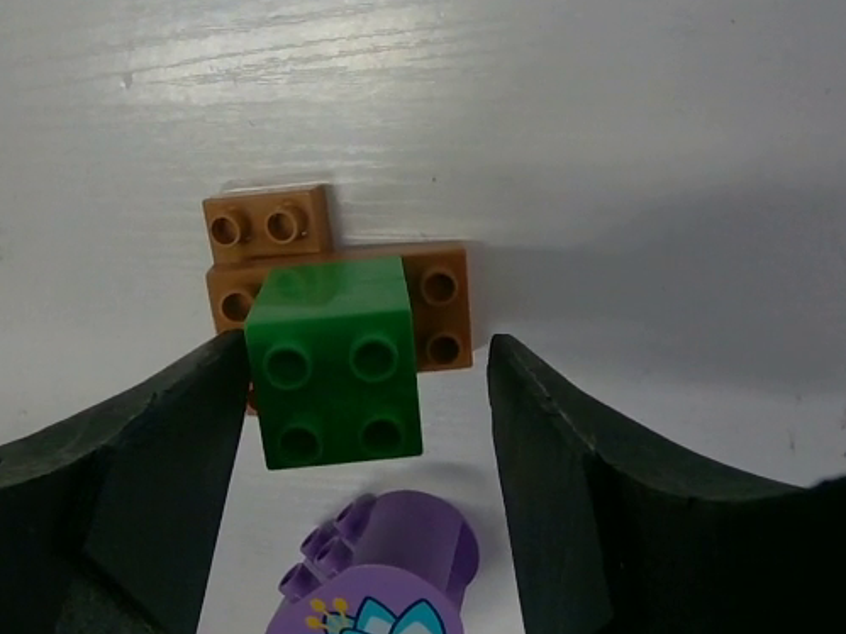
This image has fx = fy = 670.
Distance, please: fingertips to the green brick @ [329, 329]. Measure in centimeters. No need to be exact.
Something like 3 centimeters.
